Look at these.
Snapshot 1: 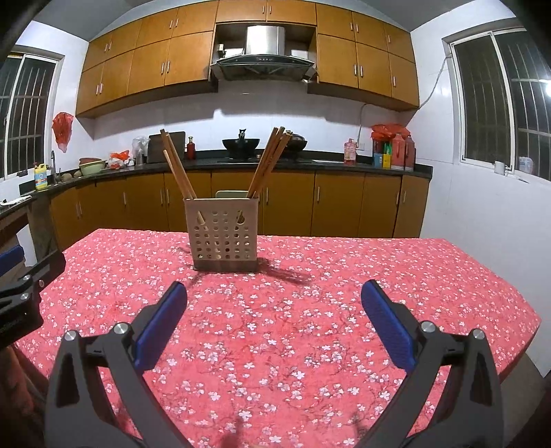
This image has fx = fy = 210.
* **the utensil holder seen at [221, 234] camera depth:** 37.5 centimeters
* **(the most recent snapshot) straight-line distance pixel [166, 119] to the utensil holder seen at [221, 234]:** 207.3 centimeters
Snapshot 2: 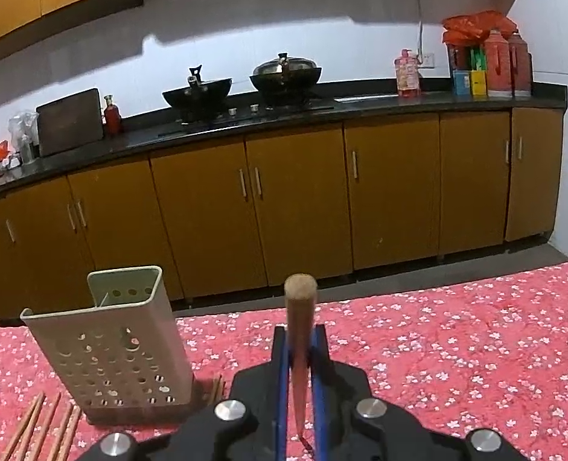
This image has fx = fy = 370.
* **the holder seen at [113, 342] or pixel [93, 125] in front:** the holder seen at [113, 342]
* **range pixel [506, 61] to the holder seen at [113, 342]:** 198.9 centimeters
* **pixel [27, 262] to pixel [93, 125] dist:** 80.8 centimeters
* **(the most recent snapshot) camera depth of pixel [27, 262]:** 148.1 centimeters
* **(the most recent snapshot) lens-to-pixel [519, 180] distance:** 152.6 centimeters
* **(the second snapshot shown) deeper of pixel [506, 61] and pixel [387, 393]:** pixel [506, 61]
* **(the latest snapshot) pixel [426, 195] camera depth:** 153.1 centimeters
